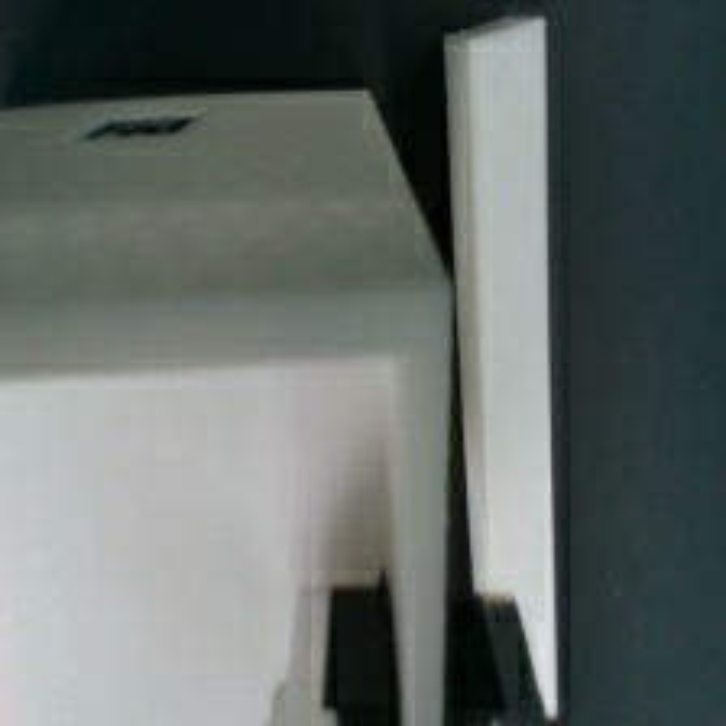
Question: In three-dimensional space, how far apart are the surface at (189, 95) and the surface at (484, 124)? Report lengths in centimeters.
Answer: about 9.0 cm

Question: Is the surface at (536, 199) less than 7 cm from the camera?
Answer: nope

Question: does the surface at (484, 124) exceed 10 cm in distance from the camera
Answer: yep

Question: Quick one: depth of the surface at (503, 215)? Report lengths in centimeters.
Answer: about 14.5 cm

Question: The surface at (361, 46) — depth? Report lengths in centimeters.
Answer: about 16.1 cm

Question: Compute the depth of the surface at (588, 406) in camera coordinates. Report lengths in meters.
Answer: about 0.191 m

